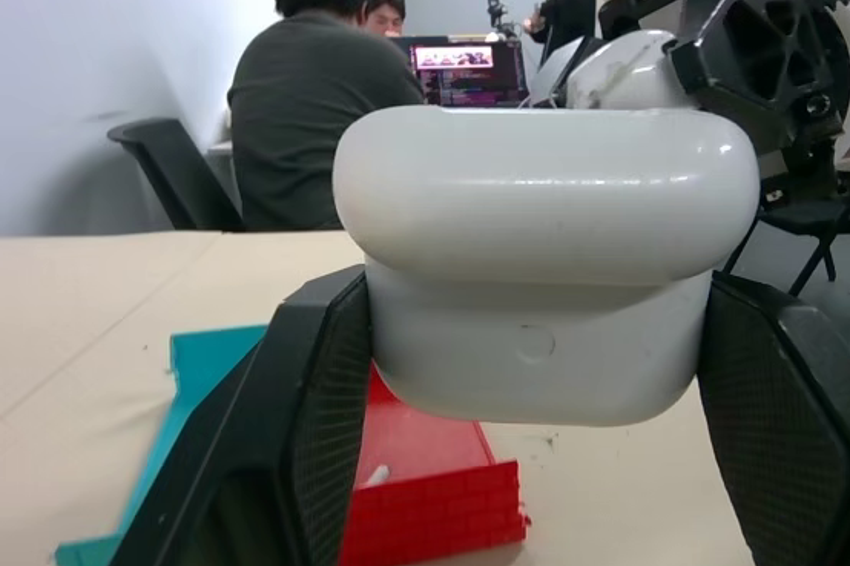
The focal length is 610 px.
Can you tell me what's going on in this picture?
A black gripper holds a glossy white rounded case above a pale table with red and teal objects on it, while people and a computer screen are visible in the background.
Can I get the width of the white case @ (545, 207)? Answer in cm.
5.0 cm
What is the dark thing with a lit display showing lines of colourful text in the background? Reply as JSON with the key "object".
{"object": "computer screen"}
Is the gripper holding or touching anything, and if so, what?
Yes, it is holding a glossy white case with rounded edges between its two black fingers.
